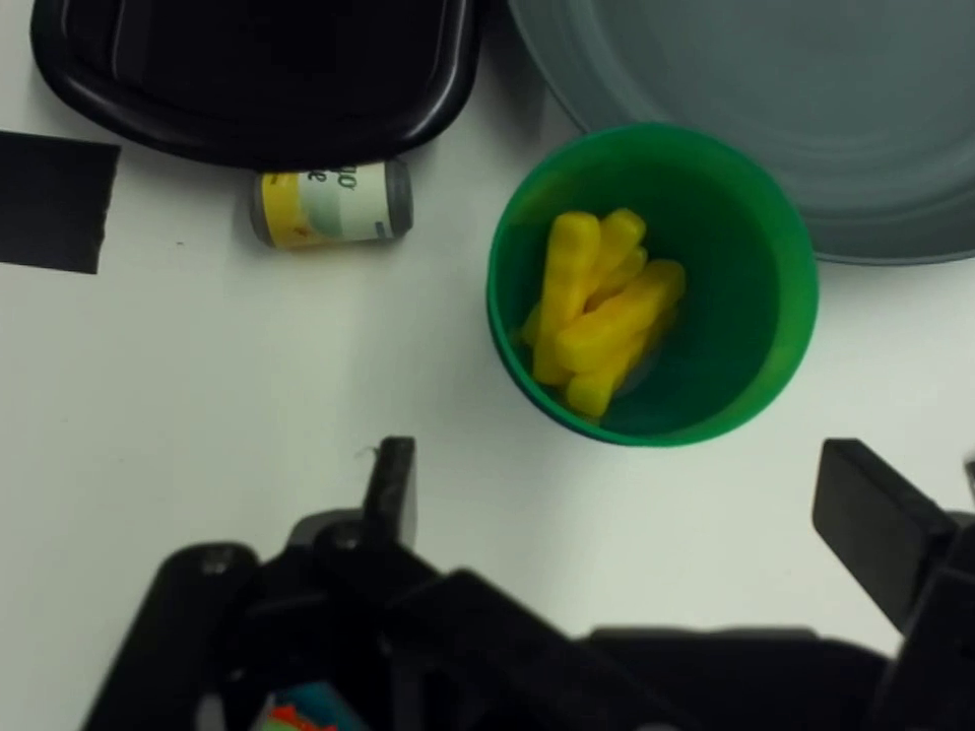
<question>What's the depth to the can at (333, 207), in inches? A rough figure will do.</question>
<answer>10 inches.</answer>
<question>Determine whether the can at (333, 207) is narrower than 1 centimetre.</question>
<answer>No.</answer>
